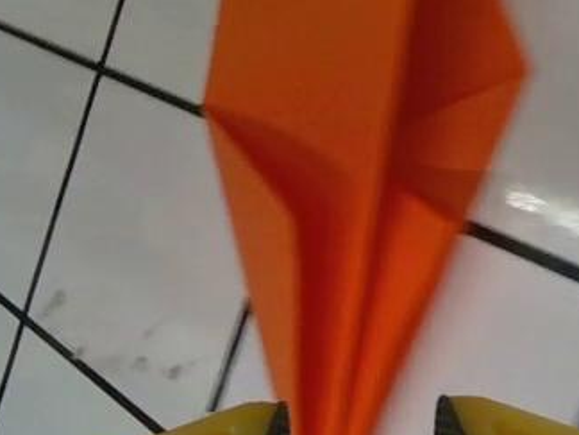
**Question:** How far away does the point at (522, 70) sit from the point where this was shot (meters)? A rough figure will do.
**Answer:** ~0.17 meters

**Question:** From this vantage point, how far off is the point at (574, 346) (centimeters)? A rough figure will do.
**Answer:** ~16 centimeters

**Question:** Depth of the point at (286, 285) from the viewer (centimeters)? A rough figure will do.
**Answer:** ~18 centimeters

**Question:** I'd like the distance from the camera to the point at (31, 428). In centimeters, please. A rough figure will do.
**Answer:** ~28 centimeters

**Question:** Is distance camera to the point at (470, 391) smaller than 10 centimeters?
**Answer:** no

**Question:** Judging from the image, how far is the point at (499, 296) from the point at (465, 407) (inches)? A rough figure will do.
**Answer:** ~4 inches

